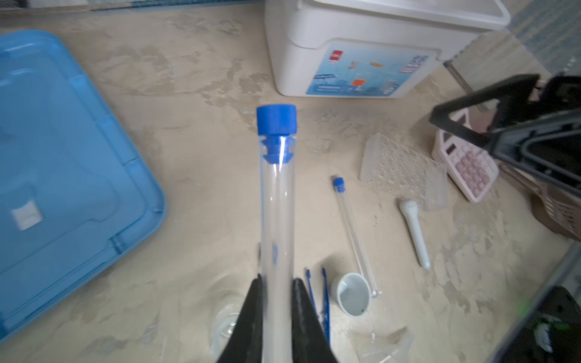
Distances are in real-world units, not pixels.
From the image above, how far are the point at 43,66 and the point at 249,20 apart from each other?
339 millimetres

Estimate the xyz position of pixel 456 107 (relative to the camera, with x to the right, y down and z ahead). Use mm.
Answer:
(161, -57, 184)

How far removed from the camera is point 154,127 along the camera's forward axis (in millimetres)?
295

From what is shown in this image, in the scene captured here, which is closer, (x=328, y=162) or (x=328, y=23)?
(x=328, y=23)

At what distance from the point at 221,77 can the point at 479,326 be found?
54.1cm

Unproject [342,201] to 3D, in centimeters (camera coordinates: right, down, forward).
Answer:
(9.9, 3.9, 32.0)

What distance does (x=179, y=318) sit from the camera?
226 millimetres

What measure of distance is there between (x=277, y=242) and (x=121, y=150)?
28.2cm

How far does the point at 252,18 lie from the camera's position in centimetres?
42.4

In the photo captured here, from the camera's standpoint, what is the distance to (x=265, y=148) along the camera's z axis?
0.077m

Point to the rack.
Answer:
(402, 169)

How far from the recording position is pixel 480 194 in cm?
37.4

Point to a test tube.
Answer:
(276, 201)

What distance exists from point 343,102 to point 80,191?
0.419 m

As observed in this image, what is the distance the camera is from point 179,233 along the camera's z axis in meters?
0.255

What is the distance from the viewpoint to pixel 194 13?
0.393m

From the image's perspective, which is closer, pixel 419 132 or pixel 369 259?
pixel 369 259

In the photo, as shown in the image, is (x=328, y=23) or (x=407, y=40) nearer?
(x=328, y=23)

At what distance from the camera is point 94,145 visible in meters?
0.263
